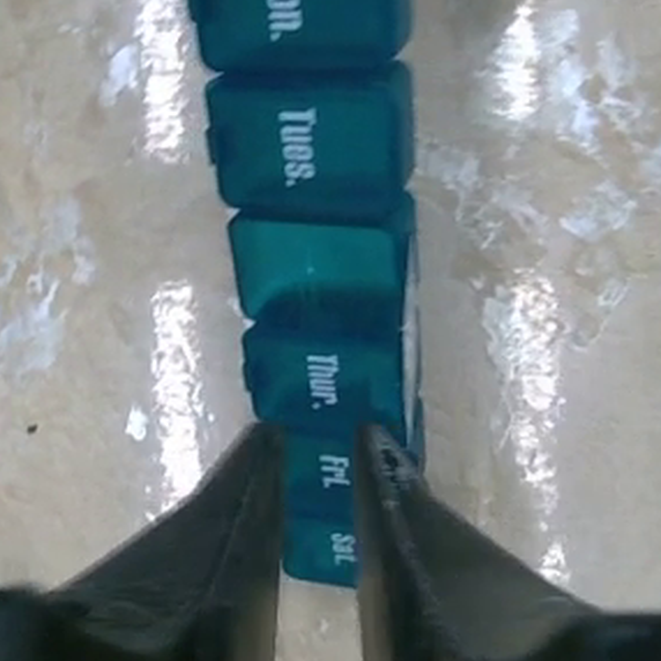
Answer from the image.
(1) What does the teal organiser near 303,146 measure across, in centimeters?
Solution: About 2.8 cm
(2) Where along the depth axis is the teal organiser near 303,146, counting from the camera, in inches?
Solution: About 7.0 in
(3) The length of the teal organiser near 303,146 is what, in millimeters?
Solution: About 40 mm
